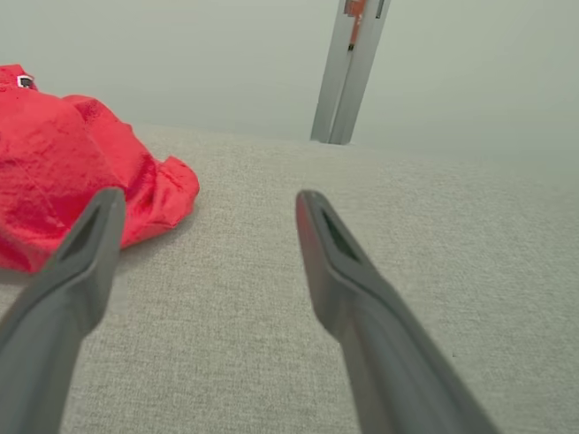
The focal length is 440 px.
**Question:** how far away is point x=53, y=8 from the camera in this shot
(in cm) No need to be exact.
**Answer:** 63

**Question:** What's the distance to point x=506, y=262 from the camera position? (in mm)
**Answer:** 351

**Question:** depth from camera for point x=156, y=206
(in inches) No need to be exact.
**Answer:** 11

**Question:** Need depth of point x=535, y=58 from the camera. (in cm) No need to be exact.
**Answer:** 78

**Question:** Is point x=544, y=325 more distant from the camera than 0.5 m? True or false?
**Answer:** False

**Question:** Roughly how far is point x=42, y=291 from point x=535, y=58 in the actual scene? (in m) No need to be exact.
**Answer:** 0.88

